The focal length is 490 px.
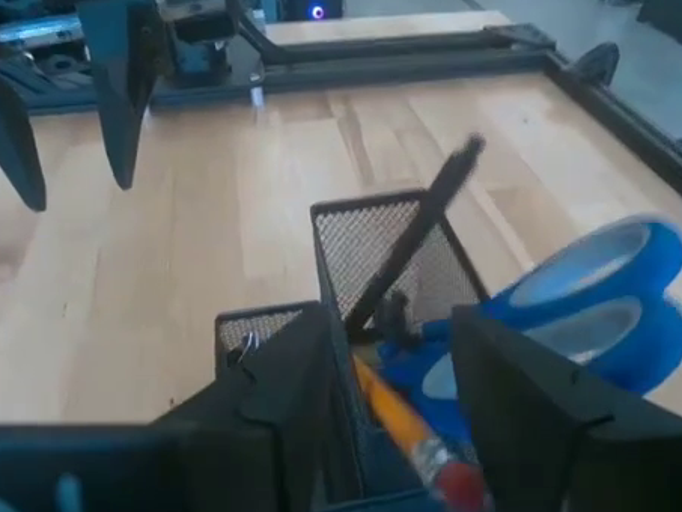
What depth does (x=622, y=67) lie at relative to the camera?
9.256 ft

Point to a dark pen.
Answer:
(425, 225)

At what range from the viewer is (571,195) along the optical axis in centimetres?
37.8

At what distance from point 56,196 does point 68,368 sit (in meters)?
0.170

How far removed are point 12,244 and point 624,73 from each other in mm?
3253

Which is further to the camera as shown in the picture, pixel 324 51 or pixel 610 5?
pixel 610 5

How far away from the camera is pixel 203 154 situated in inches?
16.42

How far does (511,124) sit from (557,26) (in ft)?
11.398

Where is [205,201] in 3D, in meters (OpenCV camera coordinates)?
(-0.103, -0.042, 0.370)

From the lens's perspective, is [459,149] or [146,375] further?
[459,149]

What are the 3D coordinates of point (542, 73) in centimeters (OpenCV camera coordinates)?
(22.7, -20.5, 53.6)

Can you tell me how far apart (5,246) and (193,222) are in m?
0.126

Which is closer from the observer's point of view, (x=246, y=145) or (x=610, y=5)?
(x=246, y=145)

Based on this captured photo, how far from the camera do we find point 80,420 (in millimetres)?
243

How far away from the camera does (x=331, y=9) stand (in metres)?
2.686

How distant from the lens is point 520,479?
0.240 feet

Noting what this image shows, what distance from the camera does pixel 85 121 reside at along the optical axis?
46.0cm

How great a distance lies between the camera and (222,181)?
388 mm

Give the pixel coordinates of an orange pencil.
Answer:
[404,425]
